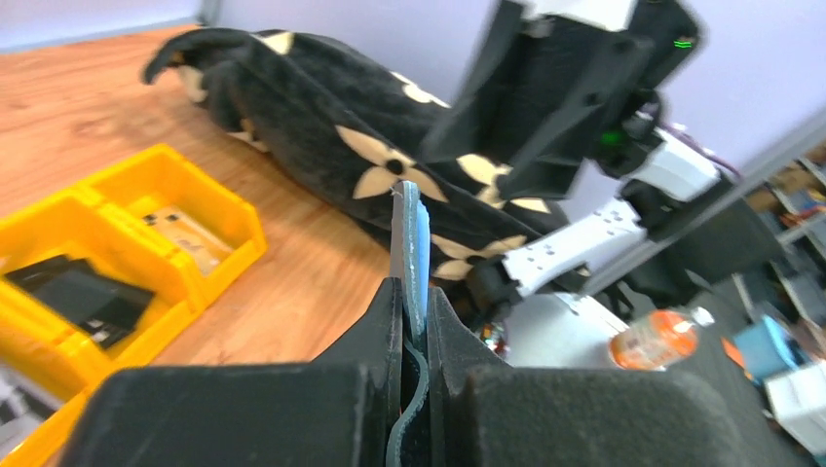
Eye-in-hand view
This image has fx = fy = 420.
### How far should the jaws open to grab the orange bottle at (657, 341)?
10.3 cm

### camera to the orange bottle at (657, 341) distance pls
83.1 cm

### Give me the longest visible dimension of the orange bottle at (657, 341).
20.7 cm

